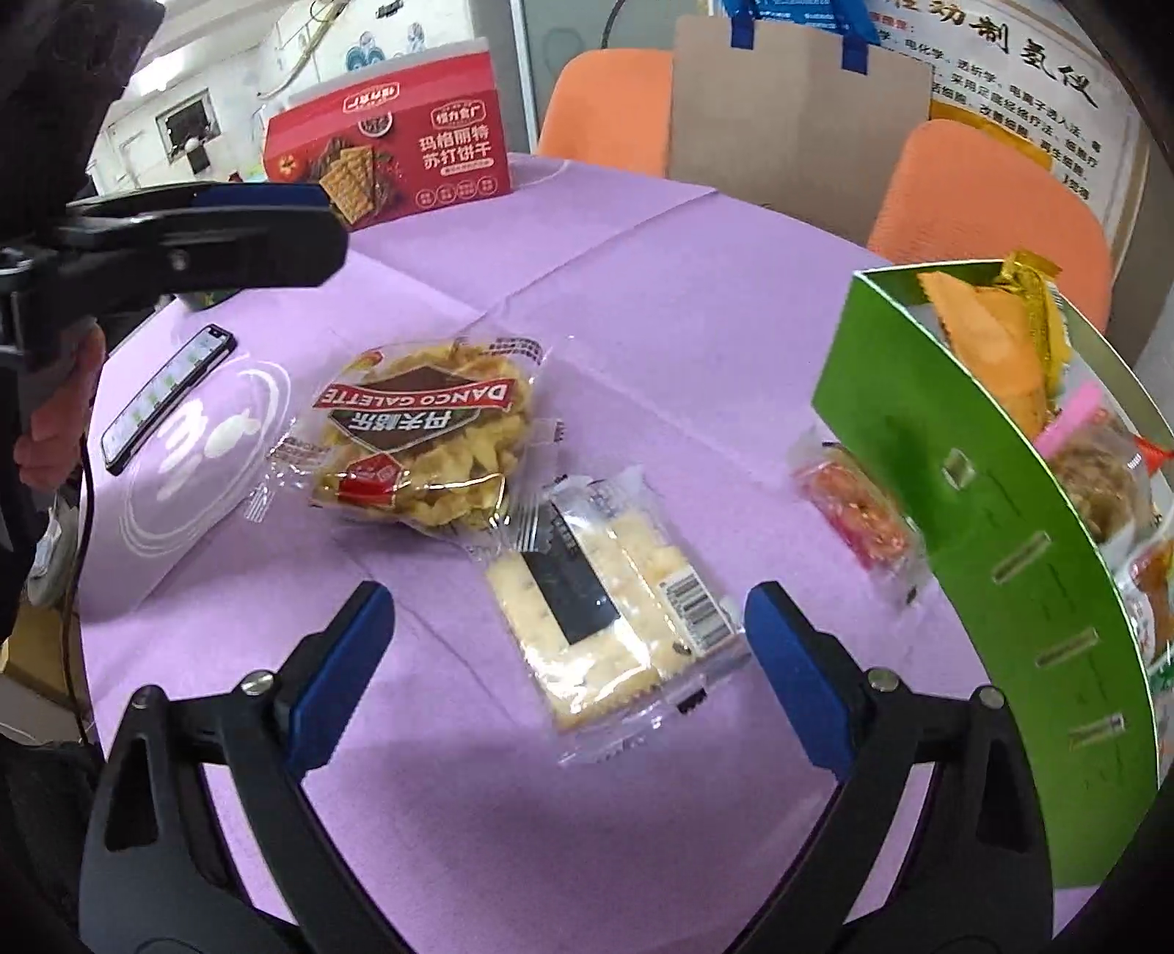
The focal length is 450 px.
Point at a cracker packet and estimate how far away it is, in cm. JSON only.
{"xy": [625, 637], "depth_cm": 11.5}
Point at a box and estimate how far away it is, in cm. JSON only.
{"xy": [401, 137], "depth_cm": 29.8}
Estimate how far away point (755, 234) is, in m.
0.28
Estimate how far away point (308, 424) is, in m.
0.15
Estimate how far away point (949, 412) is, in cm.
10.2
